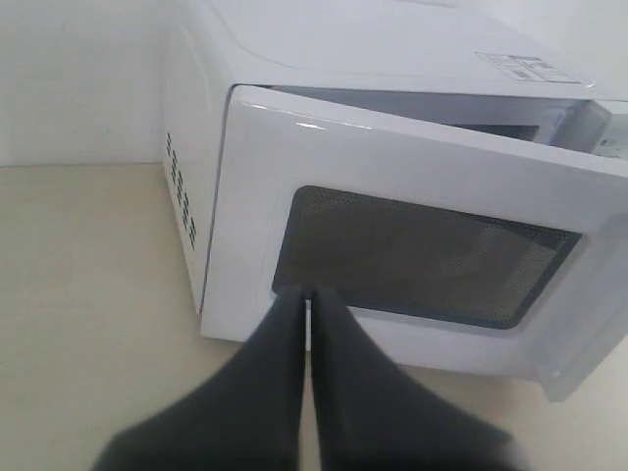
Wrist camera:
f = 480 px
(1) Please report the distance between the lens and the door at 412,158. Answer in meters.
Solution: approx. 0.328 meters
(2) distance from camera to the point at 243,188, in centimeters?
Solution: approx. 34.0 centimeters
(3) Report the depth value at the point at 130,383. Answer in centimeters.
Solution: approx. 41.4 centimeters
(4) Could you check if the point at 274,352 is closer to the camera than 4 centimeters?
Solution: no
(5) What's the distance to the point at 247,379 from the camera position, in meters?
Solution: approx. 0.073 meters
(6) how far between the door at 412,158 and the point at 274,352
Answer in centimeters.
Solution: approx. 26.4 centimeters
